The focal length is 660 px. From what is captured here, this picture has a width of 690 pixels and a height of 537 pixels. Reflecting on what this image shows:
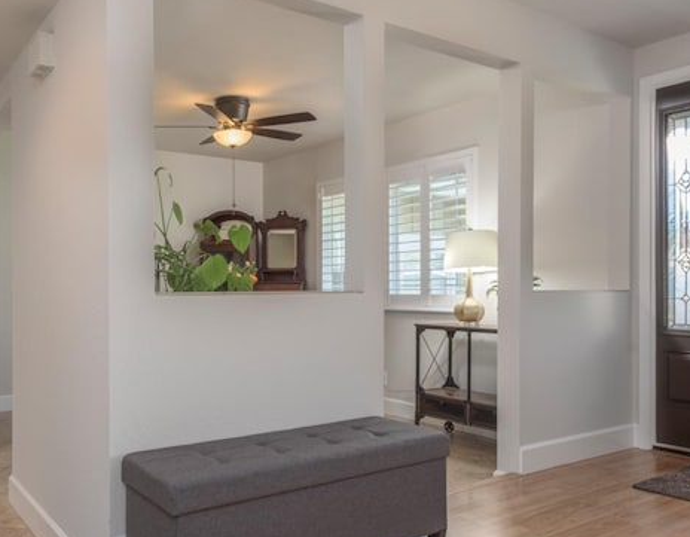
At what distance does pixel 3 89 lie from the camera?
12.3 ft

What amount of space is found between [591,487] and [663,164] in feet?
6.93

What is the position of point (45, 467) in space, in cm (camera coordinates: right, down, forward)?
(-133, 88, 284)

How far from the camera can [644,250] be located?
4.27 metres

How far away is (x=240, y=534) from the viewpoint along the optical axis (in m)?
2.01

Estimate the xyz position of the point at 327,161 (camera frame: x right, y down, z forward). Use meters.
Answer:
(-0.17, -1.04, 6.45)

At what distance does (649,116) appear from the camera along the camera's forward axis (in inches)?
170

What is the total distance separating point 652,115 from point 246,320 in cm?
317

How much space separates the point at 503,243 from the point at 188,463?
233 centimetres

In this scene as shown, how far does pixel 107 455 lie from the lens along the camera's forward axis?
2203 millimetres

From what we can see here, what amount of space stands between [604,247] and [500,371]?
50.2 inches

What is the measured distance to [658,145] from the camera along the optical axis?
426cm

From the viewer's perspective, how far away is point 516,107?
374cm

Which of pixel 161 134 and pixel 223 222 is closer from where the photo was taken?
pixel 161 134

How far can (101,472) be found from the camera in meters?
2.24

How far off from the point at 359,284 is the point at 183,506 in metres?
1.26

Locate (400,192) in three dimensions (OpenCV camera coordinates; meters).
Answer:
(0.47, -0.64, 5.65)

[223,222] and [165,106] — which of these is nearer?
[165,106]

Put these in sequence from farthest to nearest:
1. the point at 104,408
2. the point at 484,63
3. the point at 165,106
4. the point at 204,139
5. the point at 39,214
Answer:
1. the point at 204,139
2. the point at 165,106
3. the point at 484,63
4. the point at 39,214
5. the point at 104,408

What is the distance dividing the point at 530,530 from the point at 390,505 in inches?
30.5

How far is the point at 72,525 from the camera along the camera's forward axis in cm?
251

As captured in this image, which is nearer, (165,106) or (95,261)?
(95,261)

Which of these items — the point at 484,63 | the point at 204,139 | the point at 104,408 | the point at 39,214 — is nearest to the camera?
the point at 104,408
